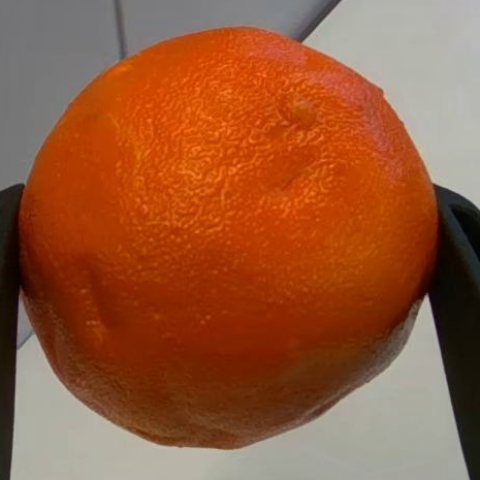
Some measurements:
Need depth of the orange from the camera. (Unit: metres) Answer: 0.09 m
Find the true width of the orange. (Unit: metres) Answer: 0.07 m
